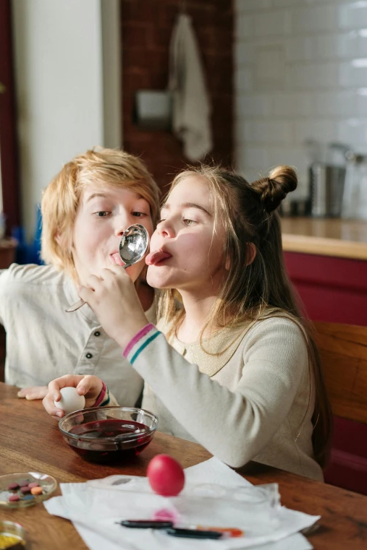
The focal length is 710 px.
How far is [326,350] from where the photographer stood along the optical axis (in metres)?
1.35

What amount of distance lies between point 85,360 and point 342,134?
1964 mm

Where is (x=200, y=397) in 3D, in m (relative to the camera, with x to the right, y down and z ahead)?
(0.02, 0.16, 0.94)

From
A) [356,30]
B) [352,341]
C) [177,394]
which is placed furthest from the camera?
[356,30]

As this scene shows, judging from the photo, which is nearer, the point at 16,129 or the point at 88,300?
the point at 88,300

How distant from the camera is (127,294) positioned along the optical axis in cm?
102

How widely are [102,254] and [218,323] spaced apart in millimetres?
371

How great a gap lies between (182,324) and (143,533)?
0.66 m

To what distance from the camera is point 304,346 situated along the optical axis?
1.11 meters

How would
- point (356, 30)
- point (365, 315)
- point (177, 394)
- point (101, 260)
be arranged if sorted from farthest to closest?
point (356, 30) > point (365, 315) > point (101, 260) > point (177, 394)

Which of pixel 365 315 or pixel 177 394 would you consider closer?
pixel 177 394

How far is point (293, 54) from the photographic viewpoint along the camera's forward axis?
326 cm

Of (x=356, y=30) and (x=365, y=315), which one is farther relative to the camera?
(x=356, y=30)

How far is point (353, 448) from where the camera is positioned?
7.44 feet

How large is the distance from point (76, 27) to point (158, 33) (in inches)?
15.4

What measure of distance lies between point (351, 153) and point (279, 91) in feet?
1.74

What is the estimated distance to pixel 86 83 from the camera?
311 cm

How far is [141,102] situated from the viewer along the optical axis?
3.20 m

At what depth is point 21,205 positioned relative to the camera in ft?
11.2

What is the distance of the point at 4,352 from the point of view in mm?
2982

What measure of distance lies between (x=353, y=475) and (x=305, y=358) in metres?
1.31

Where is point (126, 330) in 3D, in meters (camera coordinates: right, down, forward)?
(-0.08, 0.08, 0.99)

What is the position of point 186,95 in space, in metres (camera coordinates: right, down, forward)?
(0.01, -0.83, 3.26)
